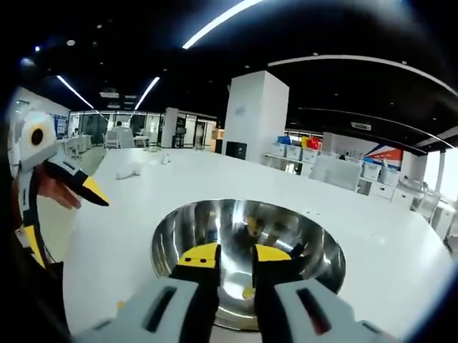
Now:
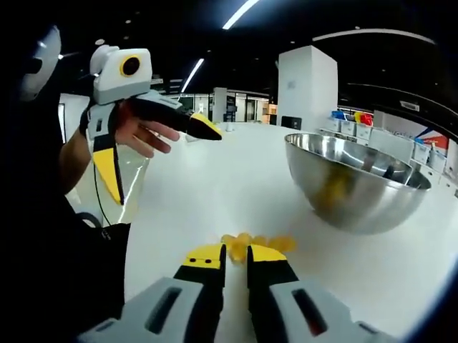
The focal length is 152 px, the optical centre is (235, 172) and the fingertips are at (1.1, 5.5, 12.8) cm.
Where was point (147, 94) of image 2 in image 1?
[56, 156]
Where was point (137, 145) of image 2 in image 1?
[58, 198]
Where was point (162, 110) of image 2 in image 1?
[65, 174]
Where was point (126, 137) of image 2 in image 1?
[48, 192]
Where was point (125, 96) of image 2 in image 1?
[39, 162]
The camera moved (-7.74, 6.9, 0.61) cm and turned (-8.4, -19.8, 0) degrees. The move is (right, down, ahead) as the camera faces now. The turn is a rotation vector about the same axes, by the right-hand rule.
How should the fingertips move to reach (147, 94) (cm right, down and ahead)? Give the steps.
Match in image 1: (56, 156)
Lens distortion: too large to triangulate
Estimated depth ~ 16.4 cm
Right of the camera ~ -12.3 cm
Down from the camera ~ -11.0 cm
Offset = (right, down, depth) - fingertips = (-12.3, -11.0, 16.4) - (1.1, 5.5, 12.8) = (-13.4, -16.5, 3.6) cm
Would the fingertips close on that exact spot? no
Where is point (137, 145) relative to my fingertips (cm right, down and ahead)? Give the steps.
Match in image 1: (58, 198)
Lens distortion: too large to triangulate
Estimated depth ~ 20.9 cm
Right of the camera ~ -16.2 cm
Down from the camera ~ -4.6 cm
Offset = (right, down, depth) - fingertips = (-16.2, -4.6, 20.9) - (1.1, 5.5, 12.8) = (-17.3, -10.1, 8.1) cm
Would the fingertips close on that exact spot? no
